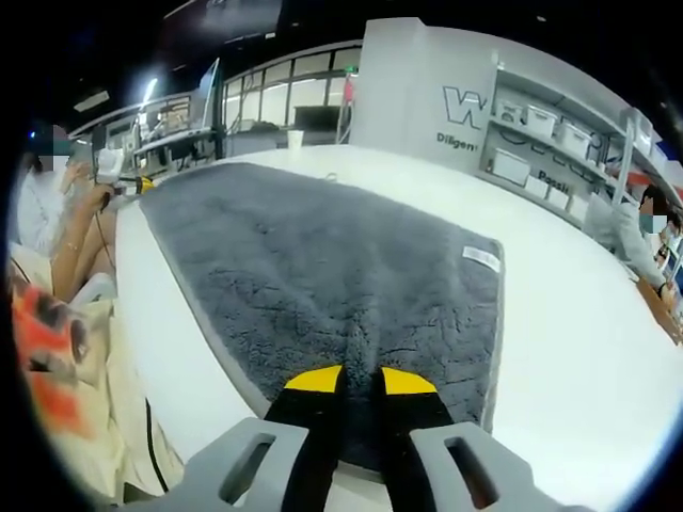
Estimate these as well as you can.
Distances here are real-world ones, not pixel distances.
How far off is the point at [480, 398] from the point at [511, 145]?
269.9 cm.

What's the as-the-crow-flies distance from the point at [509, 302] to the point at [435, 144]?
265.5 cm.

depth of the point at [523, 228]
40.6 cm.

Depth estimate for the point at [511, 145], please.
174.9 cm.

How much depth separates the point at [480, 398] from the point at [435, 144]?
215.3 cm.

